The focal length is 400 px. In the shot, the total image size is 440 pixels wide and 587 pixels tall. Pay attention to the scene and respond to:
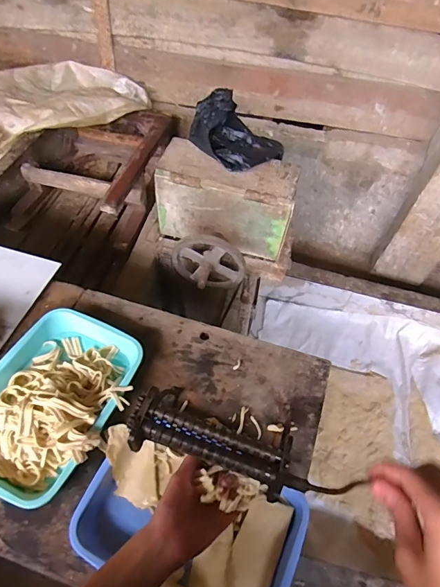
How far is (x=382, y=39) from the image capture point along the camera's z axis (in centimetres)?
136.7

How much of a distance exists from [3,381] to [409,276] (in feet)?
5.668

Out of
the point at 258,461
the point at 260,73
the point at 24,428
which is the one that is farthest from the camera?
the point at 260,73

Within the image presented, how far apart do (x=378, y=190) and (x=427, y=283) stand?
0.569 m

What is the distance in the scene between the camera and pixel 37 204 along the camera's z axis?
144.9 centimetres

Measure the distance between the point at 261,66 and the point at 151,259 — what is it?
34.53 inches

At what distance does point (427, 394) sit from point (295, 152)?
1.119m

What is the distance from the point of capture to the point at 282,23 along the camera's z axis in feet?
4.525

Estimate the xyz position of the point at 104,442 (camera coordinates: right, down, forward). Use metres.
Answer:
(-0.179, 0.233, 0.613)

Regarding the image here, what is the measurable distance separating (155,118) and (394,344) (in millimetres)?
1326

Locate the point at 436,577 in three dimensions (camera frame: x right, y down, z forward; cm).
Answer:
(15.0, 19.7, 26.7)

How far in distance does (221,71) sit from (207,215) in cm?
82.2

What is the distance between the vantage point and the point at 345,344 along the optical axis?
5.557ft

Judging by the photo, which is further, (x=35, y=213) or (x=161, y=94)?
(x=161, y=94)

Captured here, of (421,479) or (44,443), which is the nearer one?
(421,479)

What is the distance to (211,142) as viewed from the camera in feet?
3.116

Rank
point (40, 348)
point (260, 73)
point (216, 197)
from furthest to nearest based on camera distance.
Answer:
point (260, 73)
point (216, 197)
point (40, 348)

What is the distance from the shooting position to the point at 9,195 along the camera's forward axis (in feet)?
4.567

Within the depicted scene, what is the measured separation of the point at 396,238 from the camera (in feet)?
5.657

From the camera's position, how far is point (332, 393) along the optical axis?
5.031 feet

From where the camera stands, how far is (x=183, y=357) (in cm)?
75.6

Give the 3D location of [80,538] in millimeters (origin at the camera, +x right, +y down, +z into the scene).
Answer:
(-197, 347, 553)
